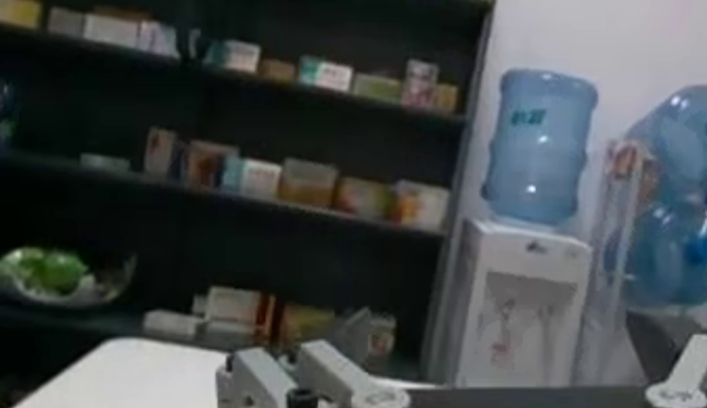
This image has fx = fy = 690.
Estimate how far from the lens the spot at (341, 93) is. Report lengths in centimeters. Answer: About 186.4 centimeters.
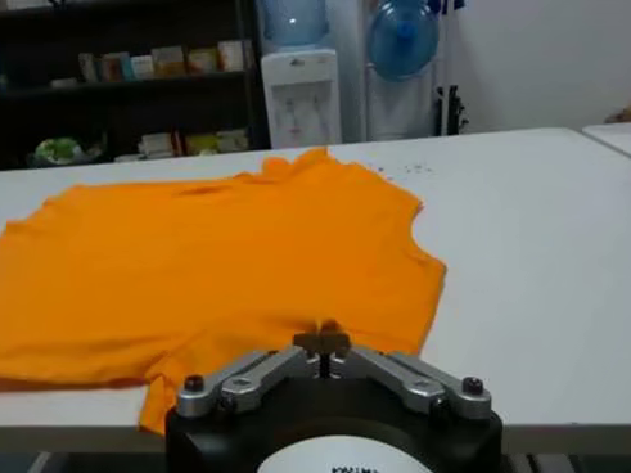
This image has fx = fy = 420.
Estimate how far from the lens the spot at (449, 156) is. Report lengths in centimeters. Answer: About 67.6 centimeters.
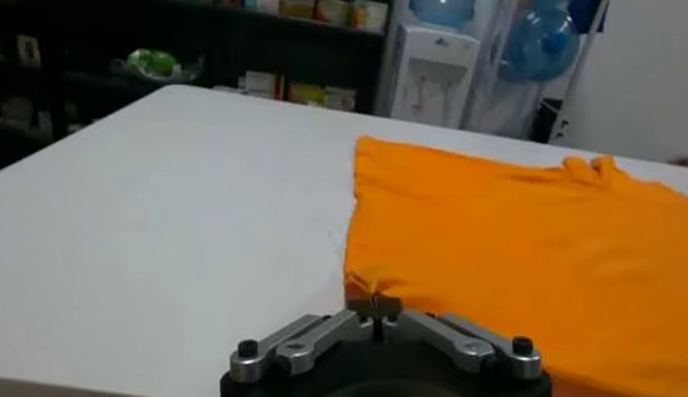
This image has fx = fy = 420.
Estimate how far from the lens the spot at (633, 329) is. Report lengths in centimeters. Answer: About 31.9 centimeters.
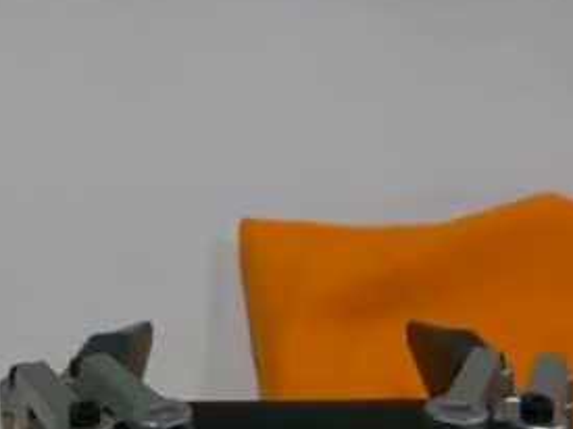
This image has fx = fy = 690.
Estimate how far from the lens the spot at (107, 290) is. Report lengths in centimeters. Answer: About 28.7 centimeters.
